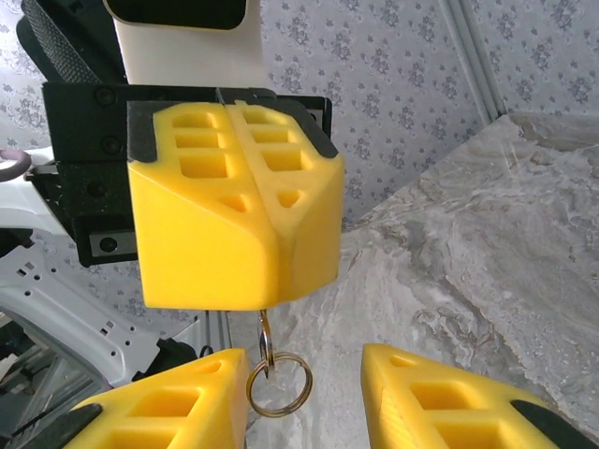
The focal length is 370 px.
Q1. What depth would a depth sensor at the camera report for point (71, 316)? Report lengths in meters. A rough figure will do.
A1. 0.40 m

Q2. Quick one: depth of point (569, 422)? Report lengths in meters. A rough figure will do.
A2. 0.30 m

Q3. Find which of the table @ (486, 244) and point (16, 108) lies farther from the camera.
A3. point (16, 108)

